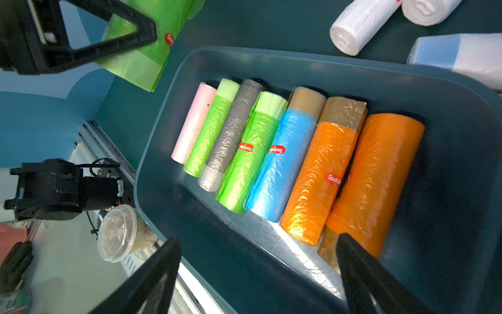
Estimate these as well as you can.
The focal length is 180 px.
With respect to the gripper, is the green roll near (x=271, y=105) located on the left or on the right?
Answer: right
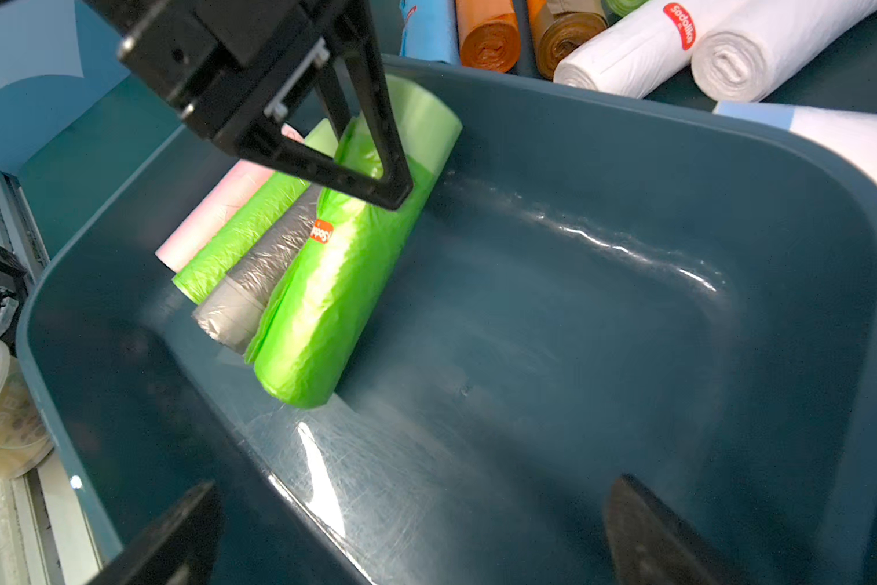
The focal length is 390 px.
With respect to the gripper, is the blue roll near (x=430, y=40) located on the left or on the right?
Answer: right
